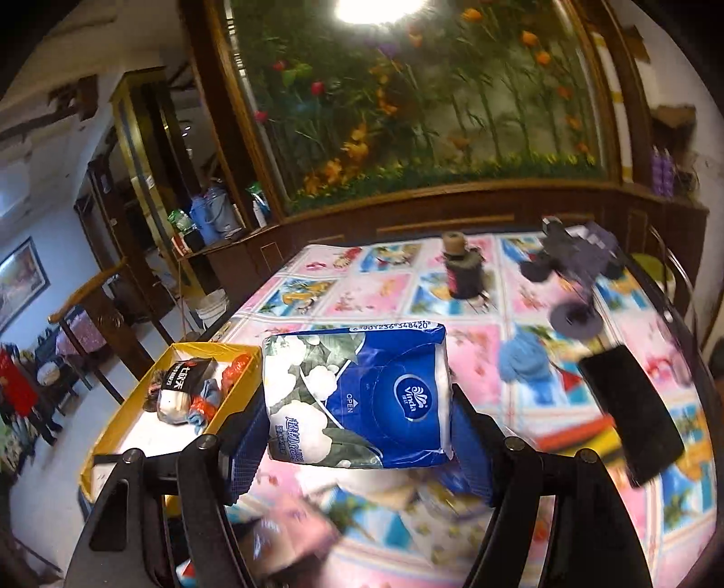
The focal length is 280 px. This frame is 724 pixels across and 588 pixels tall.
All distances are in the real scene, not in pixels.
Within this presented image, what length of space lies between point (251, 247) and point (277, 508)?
158.8cm

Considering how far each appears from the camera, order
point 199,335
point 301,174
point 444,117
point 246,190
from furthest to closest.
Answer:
1. point 199,335
2. point 246,190
3. point 301,174
4. point 444,117

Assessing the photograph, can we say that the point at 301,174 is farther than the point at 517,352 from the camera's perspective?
Yes

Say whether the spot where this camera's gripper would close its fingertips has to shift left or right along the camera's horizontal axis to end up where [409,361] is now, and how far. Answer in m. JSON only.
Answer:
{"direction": "right", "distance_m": 0.018}

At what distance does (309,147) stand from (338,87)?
0.381 metres

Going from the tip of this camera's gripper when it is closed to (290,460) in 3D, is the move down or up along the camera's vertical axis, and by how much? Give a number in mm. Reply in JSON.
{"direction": "down", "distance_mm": 22}

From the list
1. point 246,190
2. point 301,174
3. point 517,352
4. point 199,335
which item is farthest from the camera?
point 199,335

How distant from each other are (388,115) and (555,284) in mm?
1136

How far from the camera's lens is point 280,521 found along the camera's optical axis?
169mm

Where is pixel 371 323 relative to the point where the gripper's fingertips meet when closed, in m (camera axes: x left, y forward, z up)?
(-0.020, 0.285, 0.021)

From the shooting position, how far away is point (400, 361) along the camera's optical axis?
10.2 cm

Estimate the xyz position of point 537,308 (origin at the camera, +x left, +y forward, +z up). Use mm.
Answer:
(-248, 327, 5)

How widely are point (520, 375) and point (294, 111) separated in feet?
5.112

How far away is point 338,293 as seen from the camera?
0.523 meters

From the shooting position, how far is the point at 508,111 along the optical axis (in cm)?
87.2

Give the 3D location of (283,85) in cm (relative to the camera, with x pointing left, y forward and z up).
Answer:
(40.1, 108.4, 122.5)

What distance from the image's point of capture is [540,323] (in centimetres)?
30.4

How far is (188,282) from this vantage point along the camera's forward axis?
211.4cm

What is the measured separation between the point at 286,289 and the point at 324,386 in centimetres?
51.1

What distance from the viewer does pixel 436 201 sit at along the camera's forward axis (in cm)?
116.9

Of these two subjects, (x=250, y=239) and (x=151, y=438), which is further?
(x=250, y=239)

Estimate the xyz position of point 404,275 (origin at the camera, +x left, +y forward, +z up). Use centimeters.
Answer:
(-8.6, 50.5, 6.9)

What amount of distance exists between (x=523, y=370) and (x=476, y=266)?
0.593ft

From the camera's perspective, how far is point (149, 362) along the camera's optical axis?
0.940 m

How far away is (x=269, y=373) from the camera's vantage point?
105 millimetres

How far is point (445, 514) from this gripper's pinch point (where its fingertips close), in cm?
11.6

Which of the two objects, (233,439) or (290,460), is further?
(290,460)
